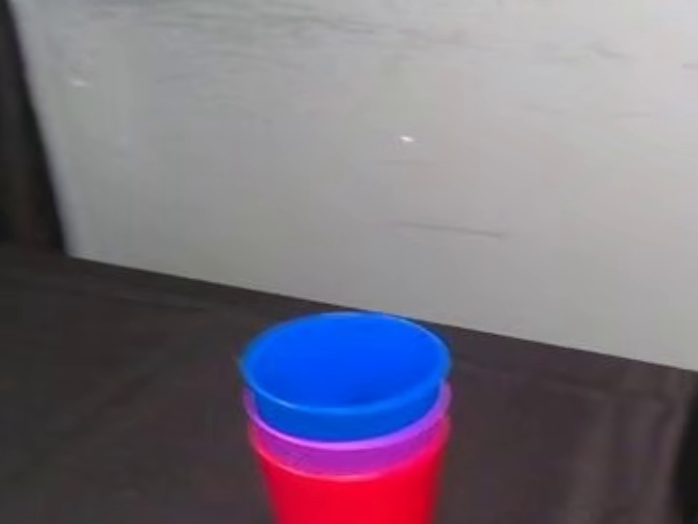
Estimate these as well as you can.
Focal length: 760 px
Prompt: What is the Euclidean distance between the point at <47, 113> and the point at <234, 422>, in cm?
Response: 69.1 centimetres or so.

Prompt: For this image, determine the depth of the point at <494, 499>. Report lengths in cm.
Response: I'd say 32.8 centimetres.

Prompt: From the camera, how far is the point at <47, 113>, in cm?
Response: About 97.0 centimetres from the camera.

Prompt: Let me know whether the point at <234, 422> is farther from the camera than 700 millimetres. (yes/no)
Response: No.

